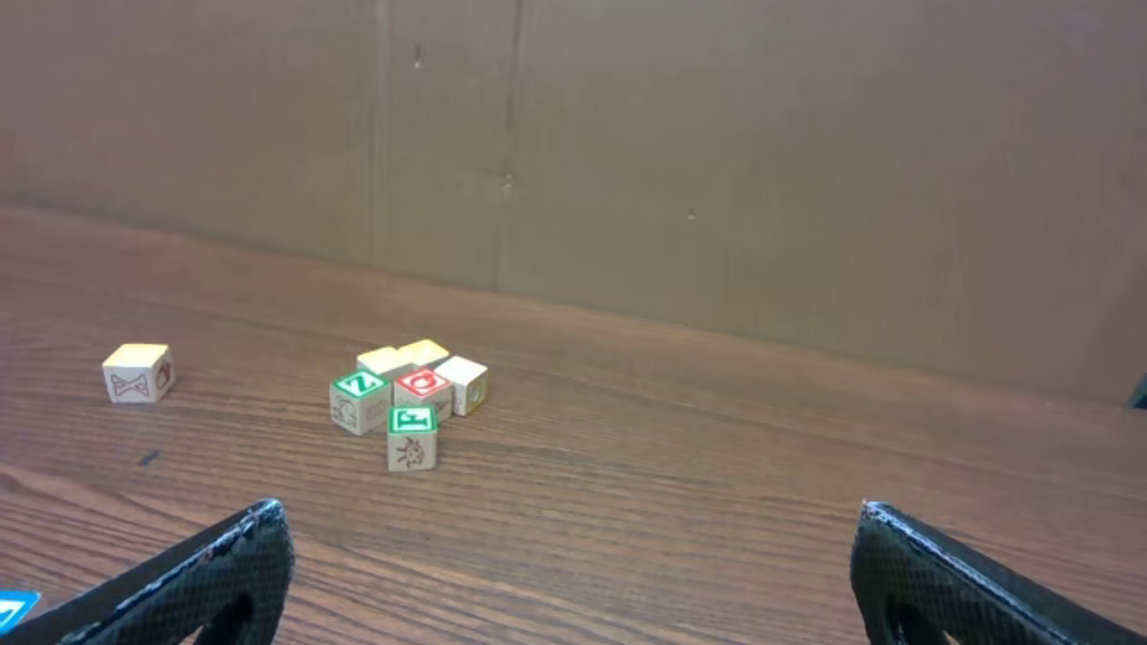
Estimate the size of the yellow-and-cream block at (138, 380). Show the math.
Physical span ≈ 4.3 cm
Edges: (138, 343), (138, 404)
Span in the image = 404 − 343 = 61 px
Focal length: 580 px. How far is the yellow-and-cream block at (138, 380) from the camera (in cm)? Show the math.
Depth = focal length × physical span ÷ span in the image = 580 × 4.3 ÷ 61 = 40.9 cm
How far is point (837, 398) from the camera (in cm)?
52.9
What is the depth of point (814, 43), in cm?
51.1
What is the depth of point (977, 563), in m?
0.070
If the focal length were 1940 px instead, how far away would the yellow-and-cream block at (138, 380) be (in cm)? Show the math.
Depth = focal length × physical span ÷ span in the image = 1940 × 4.3 ÷ 61 = 136.8 cm
